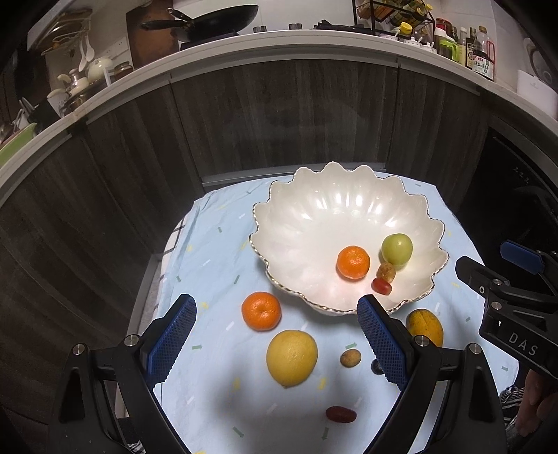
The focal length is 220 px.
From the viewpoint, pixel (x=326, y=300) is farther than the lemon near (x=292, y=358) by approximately 7.6 cm.
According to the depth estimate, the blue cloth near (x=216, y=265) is 32.4 cm from the camera.
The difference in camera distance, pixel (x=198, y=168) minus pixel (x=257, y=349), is 36.0 cm.
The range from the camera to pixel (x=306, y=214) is 36.8 cm.
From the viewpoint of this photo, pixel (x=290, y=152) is 57.2 cm away.
